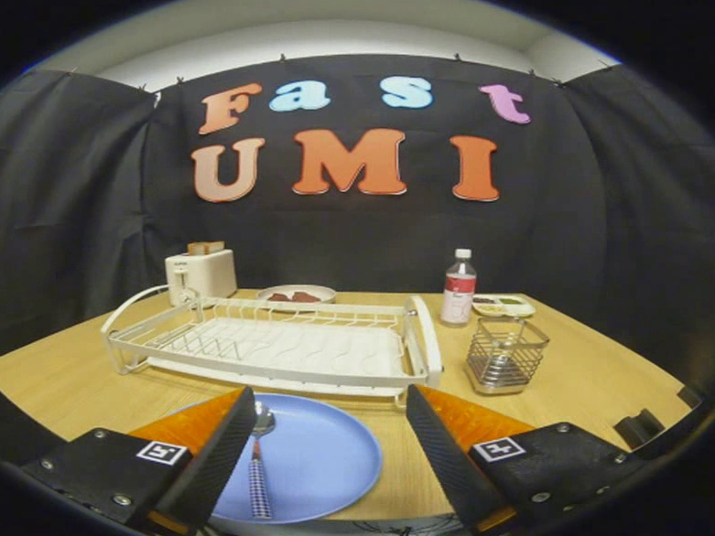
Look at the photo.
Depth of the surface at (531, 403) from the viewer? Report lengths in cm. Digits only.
33.3
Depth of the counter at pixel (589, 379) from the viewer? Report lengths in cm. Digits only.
37.6
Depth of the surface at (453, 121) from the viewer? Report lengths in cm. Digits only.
82.1
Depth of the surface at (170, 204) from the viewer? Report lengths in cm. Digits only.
94.9
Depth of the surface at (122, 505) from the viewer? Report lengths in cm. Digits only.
4.7
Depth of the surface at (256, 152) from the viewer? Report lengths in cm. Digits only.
90.0
